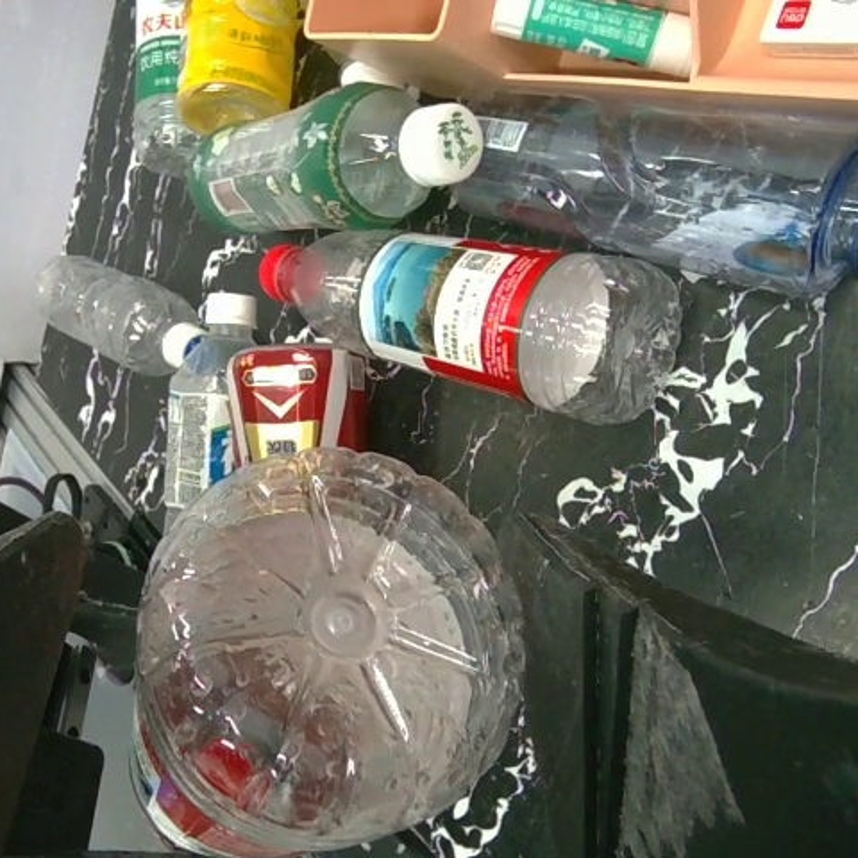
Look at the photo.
**Question:** teleop check: sideways distance from claw to the red-labelled bottle at column 487, row 313 (inches)?
**Answer:** Right by 2.8 in.

**Question:** depth of the red-labelled bottle at column 487, row 313
I need it in inches.
**Answer:** 11.9 in.

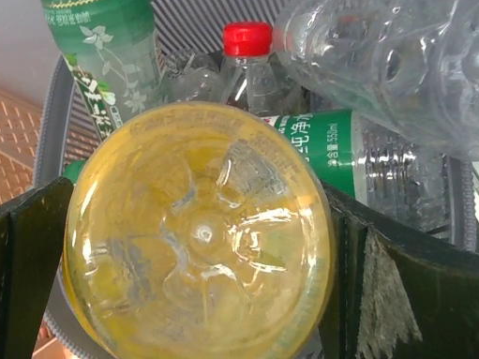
**Question:** teleop check: sideways distance from claw to the green-label bottle at column 103, row 40 (inches)?
**Answer:** Left by 1.9 in.

**Question:** depth of the green-label bottle at column 103, row 40
I need it in inches.
**Answer:** 9.2 in.

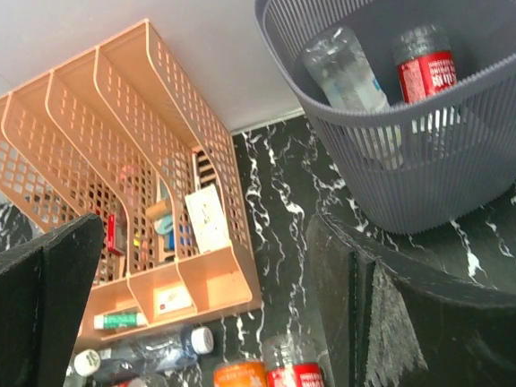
**Question:** teleop check: sideways distance from claw to the bin at column 418, row 181 (inches)?
**Answer:** Right by 7.8 in.

**Question:** depth of the bin at column 418, row 181
I need it in inches.
**Answer:** 14.6 in.

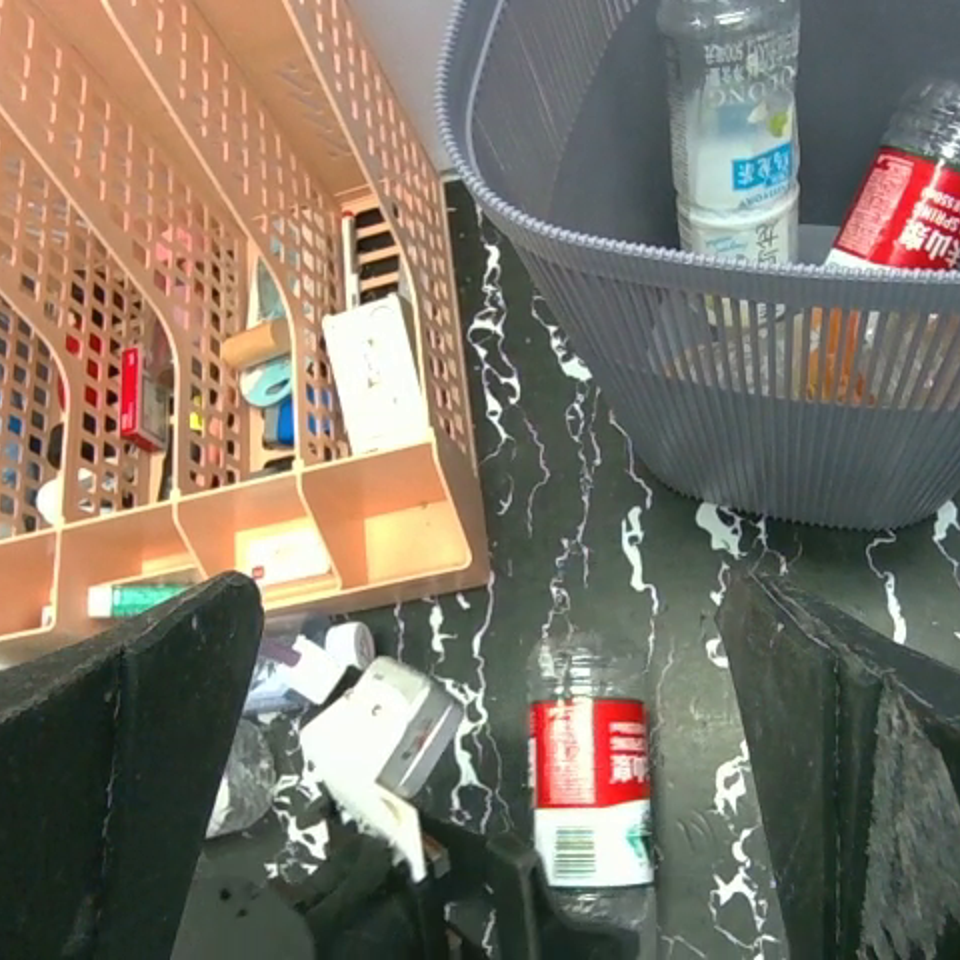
**Question:** teleop check: sideways distance from claw to the blue-labelled bottle at column 729, row 139 (inches)?
**Answer:** Right by 4.1 in.

**Question:** depth of the blue-labelled bottle at column 729, row 139
I need it in inches.
**Answer:** 16.1 in.

